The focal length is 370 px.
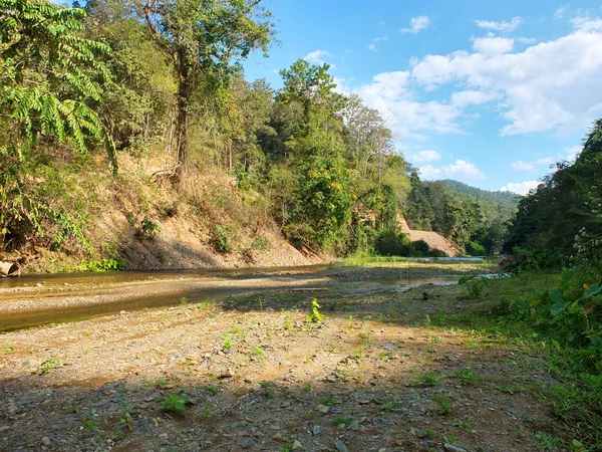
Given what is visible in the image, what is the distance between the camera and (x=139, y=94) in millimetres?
25656

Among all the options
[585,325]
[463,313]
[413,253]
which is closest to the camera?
[585,325]

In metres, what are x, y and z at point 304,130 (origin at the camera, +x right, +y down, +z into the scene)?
(0.37, -10.11, 39.34)

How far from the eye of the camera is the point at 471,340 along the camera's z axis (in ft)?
19.0

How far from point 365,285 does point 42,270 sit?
1355 centimetres

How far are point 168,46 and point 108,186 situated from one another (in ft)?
31.5

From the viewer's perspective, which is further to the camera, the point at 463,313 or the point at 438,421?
the point at 463,313

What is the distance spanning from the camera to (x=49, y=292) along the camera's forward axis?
10.9 metres

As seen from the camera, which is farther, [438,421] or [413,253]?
[413,253]

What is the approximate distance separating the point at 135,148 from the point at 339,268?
1580 centimetres

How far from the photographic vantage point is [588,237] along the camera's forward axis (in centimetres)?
1012

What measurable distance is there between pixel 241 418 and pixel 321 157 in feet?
101

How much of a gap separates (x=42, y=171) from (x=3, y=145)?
166cm

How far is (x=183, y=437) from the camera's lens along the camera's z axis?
3111 mm

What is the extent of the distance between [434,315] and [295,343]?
11.5ft

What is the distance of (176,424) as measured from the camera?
332cm

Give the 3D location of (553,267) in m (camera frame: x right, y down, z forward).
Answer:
(8.66, 1.43, 12.80)

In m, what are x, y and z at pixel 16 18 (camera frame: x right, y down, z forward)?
(-8.20, -5.97, 10.75)

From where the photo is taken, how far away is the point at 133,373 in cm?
452

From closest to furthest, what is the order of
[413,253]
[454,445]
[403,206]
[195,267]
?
[454,445], [195,267], [413,253], [403,206]

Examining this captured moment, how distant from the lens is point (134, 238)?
68.0 ft

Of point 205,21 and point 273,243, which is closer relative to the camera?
point 205,21

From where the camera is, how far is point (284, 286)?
44.9 ft
